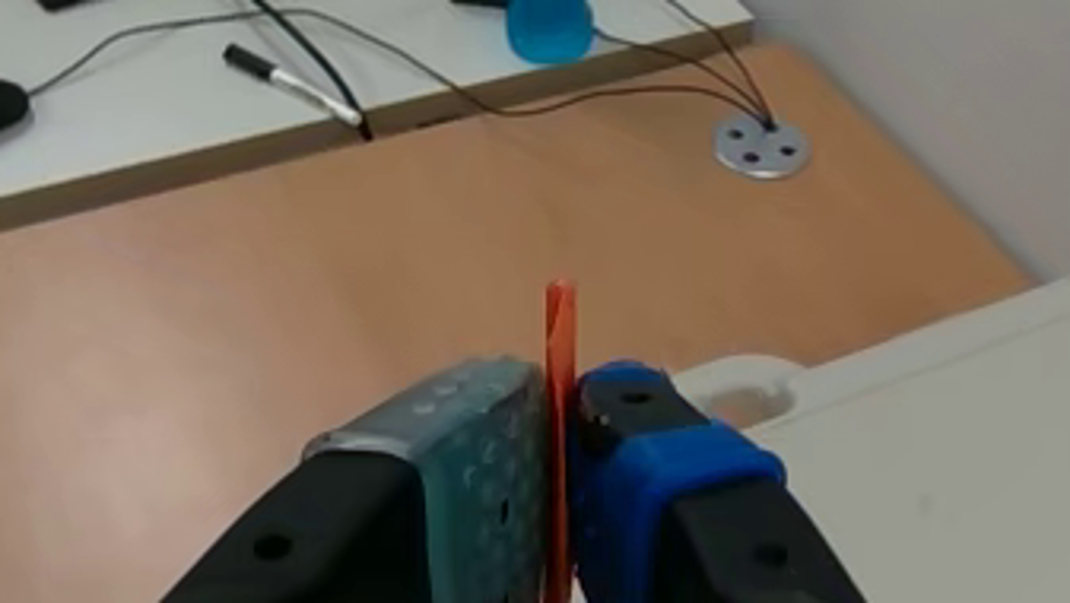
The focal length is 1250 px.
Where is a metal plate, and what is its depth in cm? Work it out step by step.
Pixel: (757, 150)
Edge pixels: (714, 139), (808, 159)
Span in pixels = √((808 − 714)² + (159 − 139)²) = 96 px
Actual span ≈ 7.2 cm
Depth = focal length × actual span / span in pixels = 1250 × 7.2 / 96 = 93.8 cm
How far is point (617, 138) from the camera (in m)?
0.932
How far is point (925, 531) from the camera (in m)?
0.445
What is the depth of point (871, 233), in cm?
88.2
